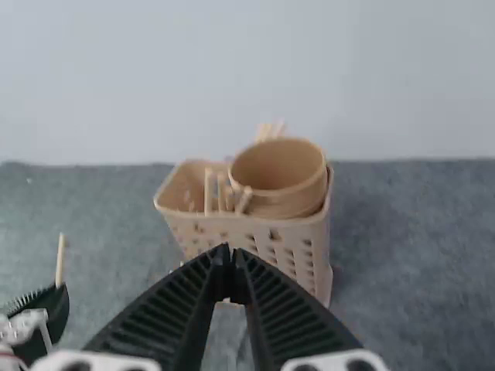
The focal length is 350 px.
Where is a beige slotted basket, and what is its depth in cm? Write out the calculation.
Position in the image: (295, 245)
Endpoints: (170, 229), (329, 235)
Apparent size = √((329 - 170)² + (235 - 229)²) = 159 px
Physical size ≈ 14.3 cm
Distance from the camera = focal length × physical size / apparent size = 350 × 14.3 / 159 = 31.5 cm
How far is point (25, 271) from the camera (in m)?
0.481
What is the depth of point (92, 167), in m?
0.644
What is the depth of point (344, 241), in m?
0.430
